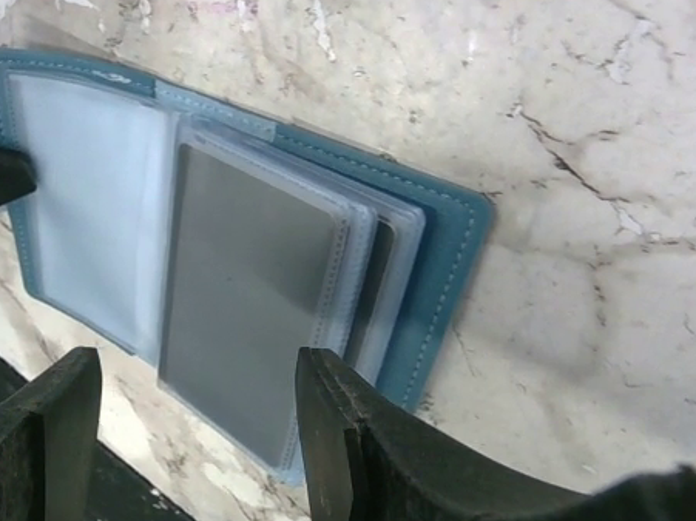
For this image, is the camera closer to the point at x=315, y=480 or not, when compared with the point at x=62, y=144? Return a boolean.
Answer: True
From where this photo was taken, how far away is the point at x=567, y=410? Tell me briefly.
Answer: The depth at the point at x=567, y=410 is 6.7 in.
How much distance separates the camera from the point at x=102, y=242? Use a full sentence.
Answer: The point at x=102, y=242 appears at a camera distance of 8.4 in.
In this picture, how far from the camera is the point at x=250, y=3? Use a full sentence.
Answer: In this image, the depth of the point at x=250, y=3 is roughly 6.6 in.
